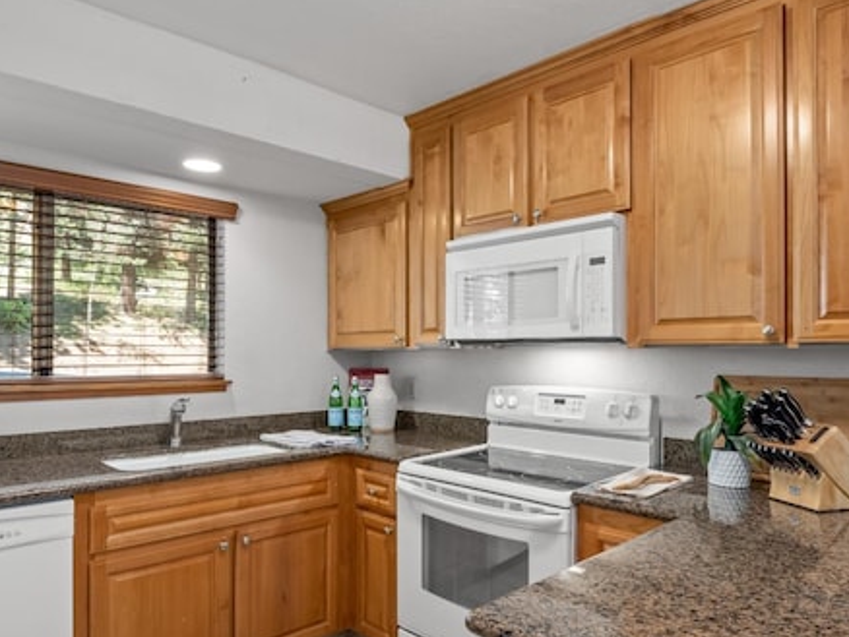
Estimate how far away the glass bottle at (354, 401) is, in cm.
326.8
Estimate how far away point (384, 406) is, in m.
3.184
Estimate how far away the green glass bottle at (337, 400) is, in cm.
331.2
